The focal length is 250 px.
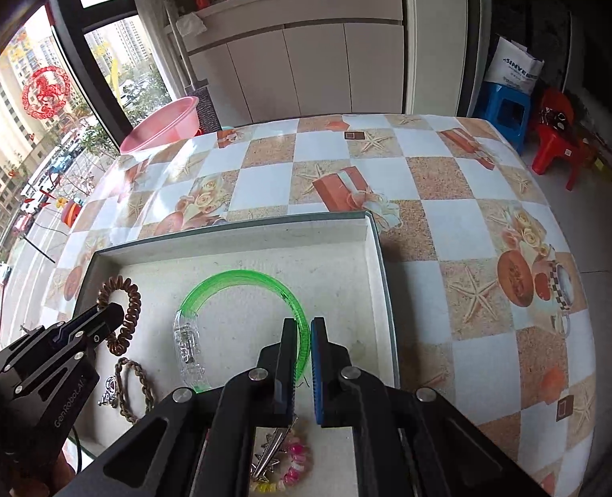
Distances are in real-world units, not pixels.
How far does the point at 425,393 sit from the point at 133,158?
52.2cm

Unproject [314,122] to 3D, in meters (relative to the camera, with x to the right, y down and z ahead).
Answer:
(0.013, -0.178, 0.316)

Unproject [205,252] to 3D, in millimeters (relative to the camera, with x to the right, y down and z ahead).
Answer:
(-90, 3, 207)

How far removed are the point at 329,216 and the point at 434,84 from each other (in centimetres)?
122.0

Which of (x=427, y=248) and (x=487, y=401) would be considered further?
(x=427, y=248)

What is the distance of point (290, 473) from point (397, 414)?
0.10 meters

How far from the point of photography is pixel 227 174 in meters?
0.28

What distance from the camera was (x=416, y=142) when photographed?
26.2 centimetres

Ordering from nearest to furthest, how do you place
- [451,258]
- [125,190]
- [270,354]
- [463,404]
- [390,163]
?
[270,354]
[463,404]
[451,258]
[390,163]
[125,190]

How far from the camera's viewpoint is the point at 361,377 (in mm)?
74

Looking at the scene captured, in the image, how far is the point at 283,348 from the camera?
0.306 feet

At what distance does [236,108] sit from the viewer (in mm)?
1228

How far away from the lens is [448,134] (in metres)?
0.27

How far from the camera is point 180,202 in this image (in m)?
0.27

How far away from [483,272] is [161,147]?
0.50 m

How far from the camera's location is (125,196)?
0.30 meters
